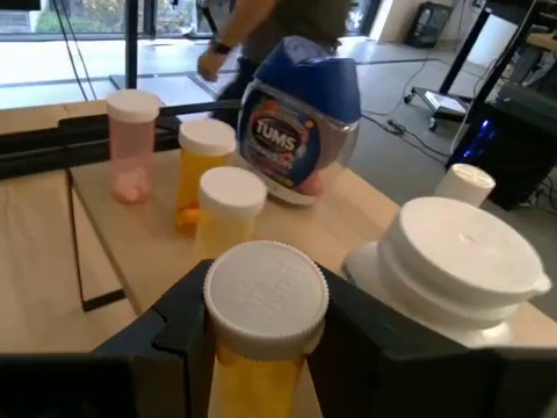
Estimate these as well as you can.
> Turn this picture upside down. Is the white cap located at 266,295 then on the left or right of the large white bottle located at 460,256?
Right.
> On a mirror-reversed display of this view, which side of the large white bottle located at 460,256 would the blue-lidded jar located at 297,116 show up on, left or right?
Right.
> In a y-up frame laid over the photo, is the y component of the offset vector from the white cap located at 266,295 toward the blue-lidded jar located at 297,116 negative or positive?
Positive.
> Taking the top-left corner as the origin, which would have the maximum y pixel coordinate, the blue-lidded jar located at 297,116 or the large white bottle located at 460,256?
The large white bottle.
